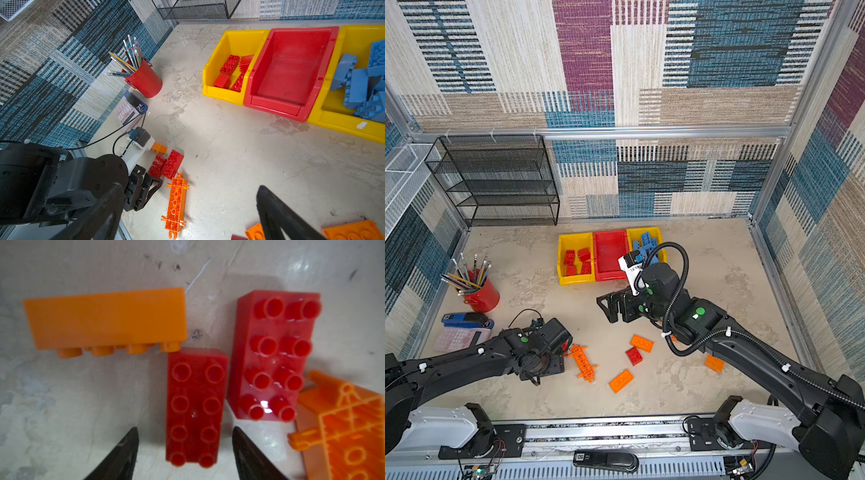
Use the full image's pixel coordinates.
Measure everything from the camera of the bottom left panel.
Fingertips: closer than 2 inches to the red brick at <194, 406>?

Yes

